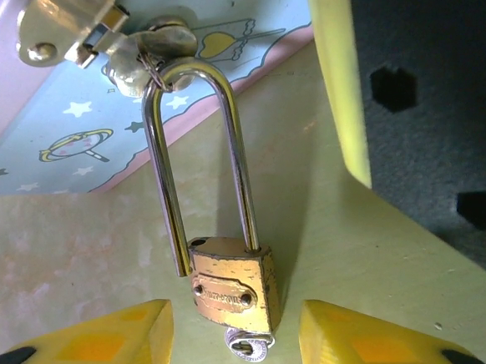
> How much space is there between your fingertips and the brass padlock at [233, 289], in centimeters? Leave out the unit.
0.2
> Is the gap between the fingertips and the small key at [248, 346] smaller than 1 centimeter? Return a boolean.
False
